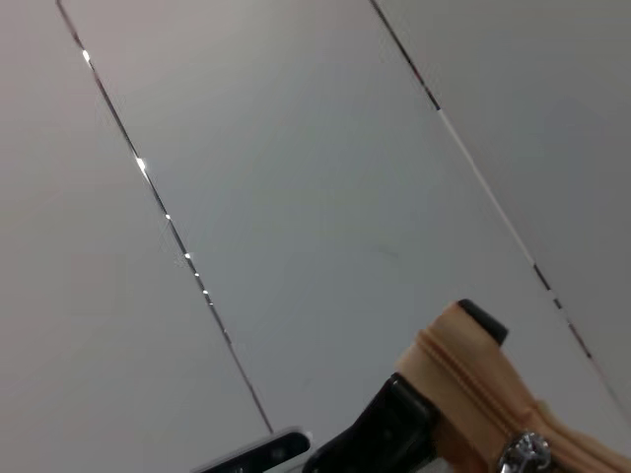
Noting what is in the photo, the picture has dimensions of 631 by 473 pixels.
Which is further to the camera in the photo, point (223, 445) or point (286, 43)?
point (286, 43)

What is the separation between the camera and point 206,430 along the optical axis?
711 mm

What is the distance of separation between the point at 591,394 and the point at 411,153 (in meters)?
0.379

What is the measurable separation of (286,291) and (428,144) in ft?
0.905

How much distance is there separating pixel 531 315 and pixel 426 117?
0.296 metres

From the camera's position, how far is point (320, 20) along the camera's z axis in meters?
0.835

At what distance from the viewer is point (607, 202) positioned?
0.719 m

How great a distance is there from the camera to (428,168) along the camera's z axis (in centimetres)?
80.0

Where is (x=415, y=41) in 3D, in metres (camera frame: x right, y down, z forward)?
(0.127, -0.267, 0.817)

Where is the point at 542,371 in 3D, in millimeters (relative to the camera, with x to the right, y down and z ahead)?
(276, 167, 753)

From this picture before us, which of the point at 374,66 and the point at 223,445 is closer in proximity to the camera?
the point at 223,445

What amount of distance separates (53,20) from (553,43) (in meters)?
0.647

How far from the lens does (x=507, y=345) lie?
2.489ft

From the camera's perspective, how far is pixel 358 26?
2.741 ft

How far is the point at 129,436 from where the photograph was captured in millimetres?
703

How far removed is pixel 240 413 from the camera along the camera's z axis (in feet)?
2.355

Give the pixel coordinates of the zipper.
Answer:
(472, 395)
